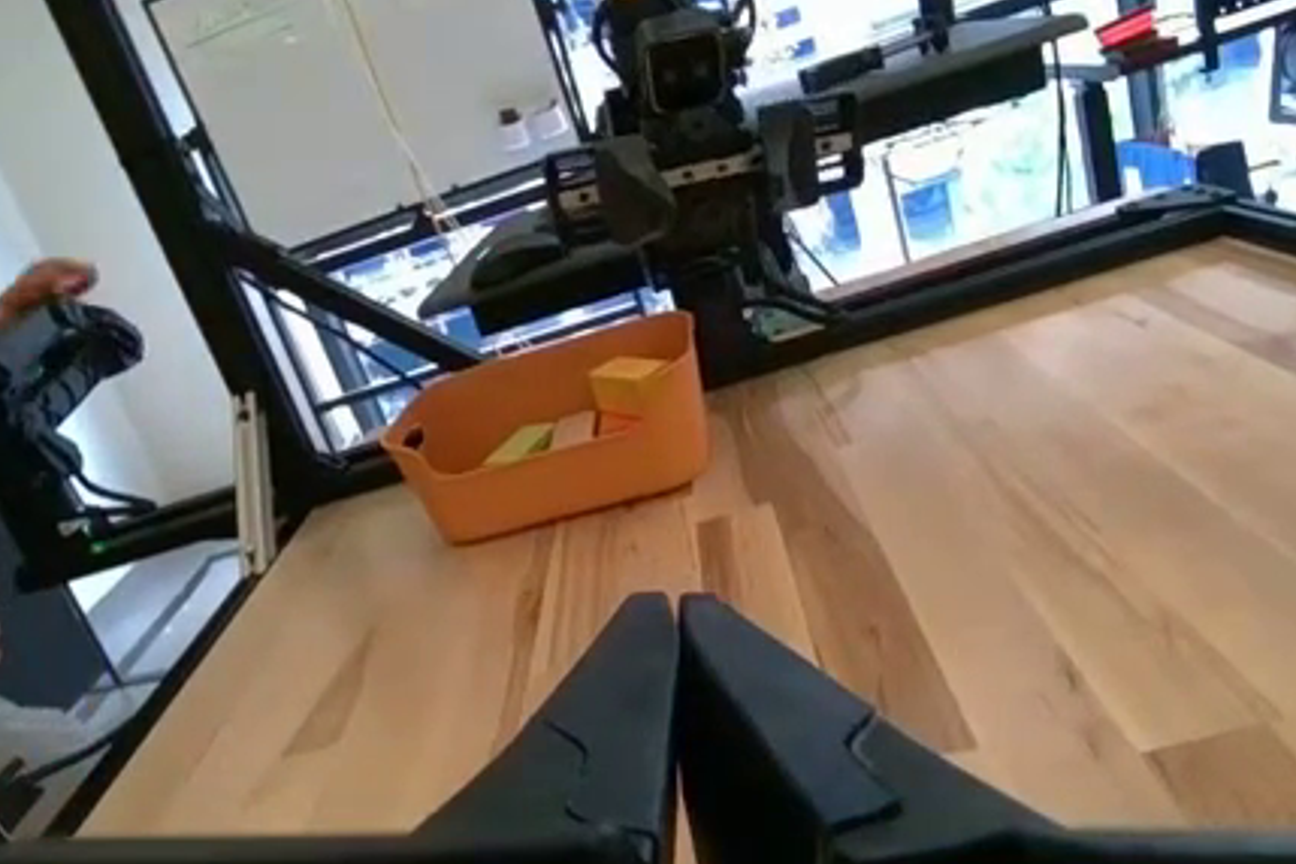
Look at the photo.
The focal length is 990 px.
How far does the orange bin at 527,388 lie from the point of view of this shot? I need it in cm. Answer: 71 cm
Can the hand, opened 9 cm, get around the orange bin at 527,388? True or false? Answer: False
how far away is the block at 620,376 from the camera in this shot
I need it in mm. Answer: 639 mm
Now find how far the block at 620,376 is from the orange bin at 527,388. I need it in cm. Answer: 10 cm
